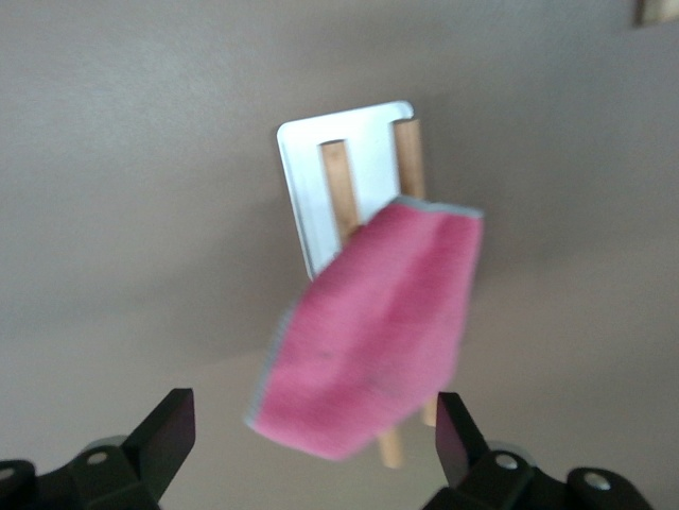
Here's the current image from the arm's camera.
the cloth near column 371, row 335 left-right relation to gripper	right
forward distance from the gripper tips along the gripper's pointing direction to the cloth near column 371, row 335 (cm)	7.0
